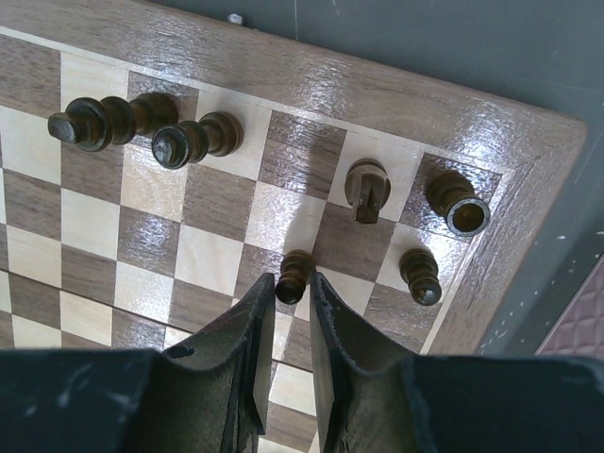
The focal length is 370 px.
**Suppose a sheet of paper hides the photo's left half. Would most of the board at pixel column 126, row 250 be hidden?**
Yes.

**If the board at pixel column 126, row 250 were pushed sideways toward the image's middle, would it go left or right?**
Right.

